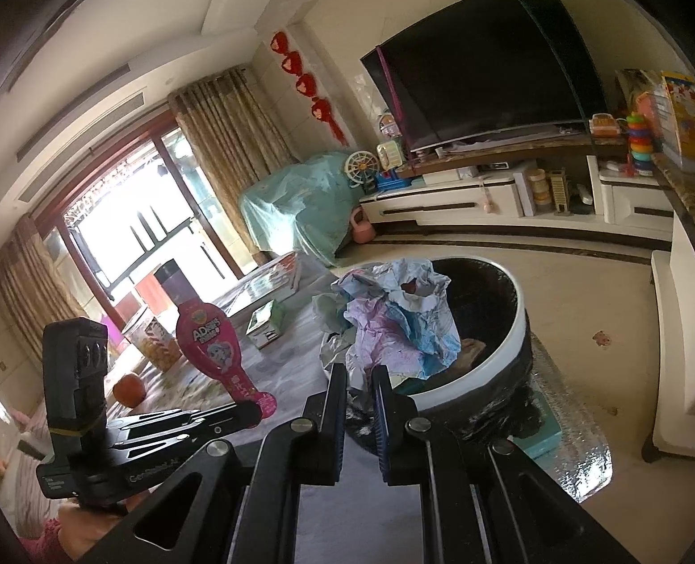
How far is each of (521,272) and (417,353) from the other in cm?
97.5

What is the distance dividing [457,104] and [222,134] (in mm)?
1870

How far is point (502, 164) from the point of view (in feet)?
3.357

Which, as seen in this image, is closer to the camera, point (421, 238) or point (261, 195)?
point (421, 238)

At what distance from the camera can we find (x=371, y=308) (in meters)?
0.135

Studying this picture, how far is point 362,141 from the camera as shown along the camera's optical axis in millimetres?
1773

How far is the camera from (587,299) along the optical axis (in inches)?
24.09

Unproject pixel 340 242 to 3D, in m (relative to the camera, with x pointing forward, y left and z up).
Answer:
(1.768, 0.045, 0.257)

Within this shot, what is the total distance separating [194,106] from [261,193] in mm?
1103

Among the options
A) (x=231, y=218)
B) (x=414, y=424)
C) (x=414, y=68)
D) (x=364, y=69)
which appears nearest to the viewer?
(x=414, y=424)

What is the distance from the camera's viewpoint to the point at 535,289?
2.546 ft

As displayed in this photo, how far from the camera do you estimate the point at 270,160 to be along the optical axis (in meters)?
2.251

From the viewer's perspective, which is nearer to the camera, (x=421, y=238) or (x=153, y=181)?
(x=421, y=238)

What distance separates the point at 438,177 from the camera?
127.1 cm

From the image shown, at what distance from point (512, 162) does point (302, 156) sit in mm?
1904

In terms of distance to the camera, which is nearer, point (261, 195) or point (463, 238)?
point (463, 238)

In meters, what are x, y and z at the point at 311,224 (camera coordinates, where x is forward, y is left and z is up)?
(1.682, 0.220, 0.360)

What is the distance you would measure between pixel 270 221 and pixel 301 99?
1051mm

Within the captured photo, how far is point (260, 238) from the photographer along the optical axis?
2137 millimetres

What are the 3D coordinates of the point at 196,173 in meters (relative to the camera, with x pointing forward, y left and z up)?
(2.179, 1.422, 1.042)

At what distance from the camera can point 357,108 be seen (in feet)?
5.325

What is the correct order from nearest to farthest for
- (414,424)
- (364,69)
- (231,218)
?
(414,424), (364,69), (231,218)

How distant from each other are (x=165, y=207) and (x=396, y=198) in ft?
8.335
